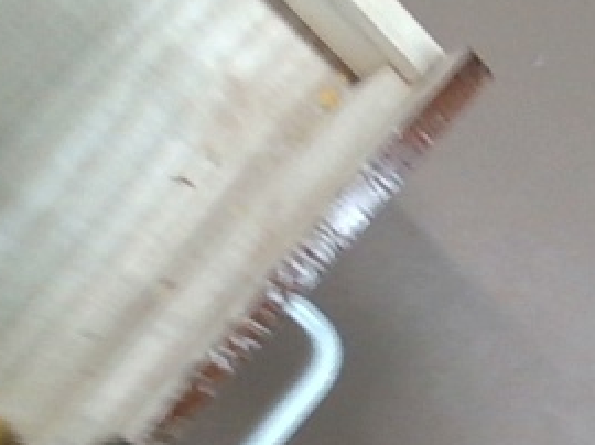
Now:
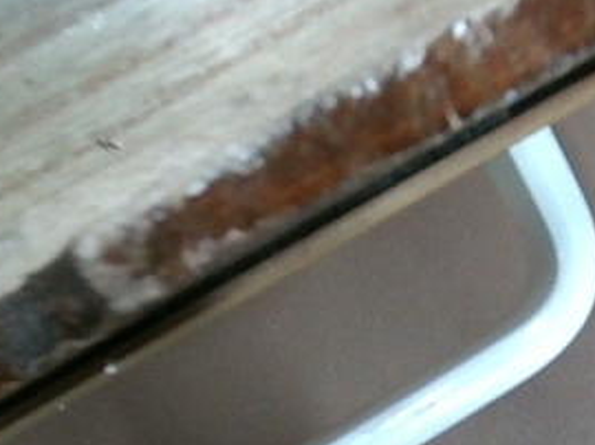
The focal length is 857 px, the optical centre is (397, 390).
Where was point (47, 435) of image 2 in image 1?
hidden
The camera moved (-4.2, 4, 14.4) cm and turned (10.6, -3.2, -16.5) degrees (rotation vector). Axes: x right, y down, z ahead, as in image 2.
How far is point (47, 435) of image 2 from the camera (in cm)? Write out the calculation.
Match in image 1: hidden, so can't triangulate
Depth ≈ 25.4 cm
